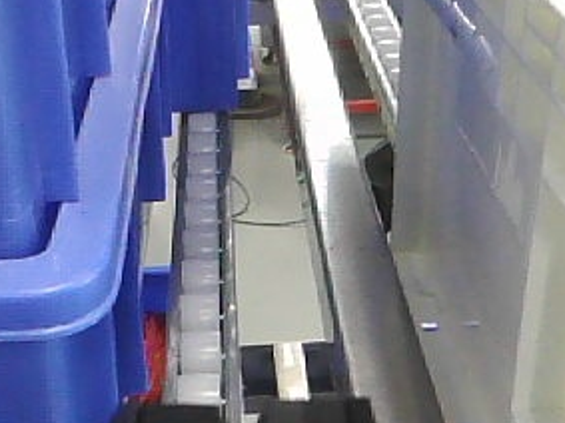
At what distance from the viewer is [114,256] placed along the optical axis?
0.878ft

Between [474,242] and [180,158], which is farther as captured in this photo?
[180,158]

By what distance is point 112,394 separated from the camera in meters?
0.320

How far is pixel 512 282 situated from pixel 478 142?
0.061m

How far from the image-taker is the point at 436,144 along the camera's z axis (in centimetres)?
43.6

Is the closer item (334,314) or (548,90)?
(548,90)

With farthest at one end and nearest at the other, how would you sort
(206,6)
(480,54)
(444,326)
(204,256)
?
(206,6)
(204,256)
(444,326)
(480,54)

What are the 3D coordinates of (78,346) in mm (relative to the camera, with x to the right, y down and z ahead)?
(-59, 39, 280)

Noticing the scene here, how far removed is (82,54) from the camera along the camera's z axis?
1.156ft

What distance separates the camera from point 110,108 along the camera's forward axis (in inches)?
13.36

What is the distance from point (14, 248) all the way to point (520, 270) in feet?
0.512

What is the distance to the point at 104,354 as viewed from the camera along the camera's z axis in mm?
308

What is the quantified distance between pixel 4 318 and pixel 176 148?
49.6 centimetres

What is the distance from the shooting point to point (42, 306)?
24.7 cm

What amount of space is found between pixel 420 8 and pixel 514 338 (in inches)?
7.46

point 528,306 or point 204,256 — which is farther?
point 204,256

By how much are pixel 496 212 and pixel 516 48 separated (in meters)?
0.063

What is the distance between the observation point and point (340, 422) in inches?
4.10

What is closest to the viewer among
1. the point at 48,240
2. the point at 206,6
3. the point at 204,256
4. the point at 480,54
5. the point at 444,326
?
the point at 48,240

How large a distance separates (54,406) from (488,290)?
16.2cm

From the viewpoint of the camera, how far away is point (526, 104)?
298 mm

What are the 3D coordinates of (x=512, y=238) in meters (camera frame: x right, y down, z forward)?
(0.074, 0.009, 0.320)

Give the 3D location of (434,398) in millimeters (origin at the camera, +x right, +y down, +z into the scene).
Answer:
(65, 81, 424)
